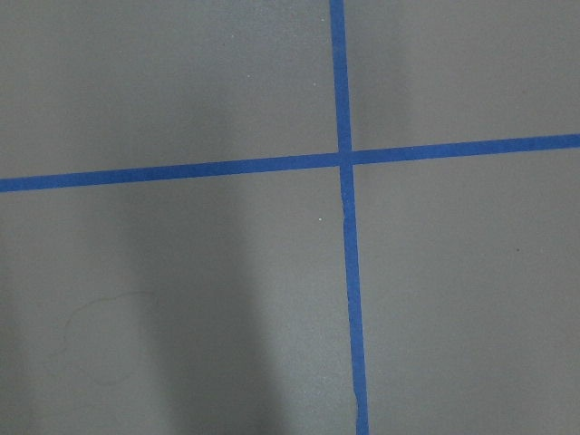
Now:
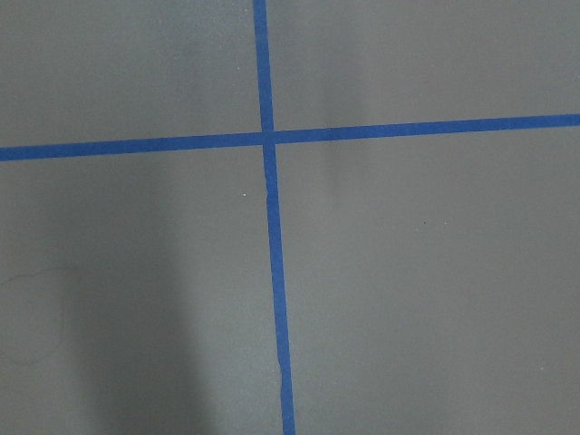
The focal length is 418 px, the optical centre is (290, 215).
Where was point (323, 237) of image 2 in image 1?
[404, 262]
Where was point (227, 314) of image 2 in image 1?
[302, 340]
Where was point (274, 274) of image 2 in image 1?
[350, 299]
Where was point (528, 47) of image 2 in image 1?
out of view
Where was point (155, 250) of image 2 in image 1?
[230, 275]
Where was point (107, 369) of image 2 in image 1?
[184, 389]
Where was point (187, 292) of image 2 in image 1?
[261, 316]
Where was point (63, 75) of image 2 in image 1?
[136, 98]
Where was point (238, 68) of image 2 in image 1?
[315, 84]
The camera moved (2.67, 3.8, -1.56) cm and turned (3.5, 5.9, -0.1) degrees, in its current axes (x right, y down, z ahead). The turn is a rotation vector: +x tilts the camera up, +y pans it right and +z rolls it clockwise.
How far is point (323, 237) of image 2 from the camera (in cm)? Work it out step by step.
Match in image 1: (404, 262)
Lens distortion: small
Corrected for the turn = (404, 262) rotated by (-3.5, -5.9, 0.1) degrees = (360, 287)
Disparity in y = 287 - 237 = 50 px
Pixels from centre = 287 - 215 = 72 px
Depth = (focal length * move down - pixels from centre * move ahead) / disparity = (418 * 3.8 - 72 * (-1.56)) / 50 = (1588.4 - (-112.32)) / 50 = 1700.72 / 50 = 34.0 cm
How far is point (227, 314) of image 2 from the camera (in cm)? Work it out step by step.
Match in image 1: (302, 340)
Lens distortion: small
Corrected for the turn = (302, 340) rotated by (-3.5, -5.9, 0.1) degrees = (258, 369)
Disparity in y = 369 - 314 = 55 px
Pixels from centre = 369 - 215 = 154 px
Depth = (focal length * move down - pixels from centre * move ahead) / disparity = (418 * 3.8 - 154 * (-1.56)) / 55 = (1588.4 - (-240.24)) / 55 = 1828.64 / 55 = 33.2 cm
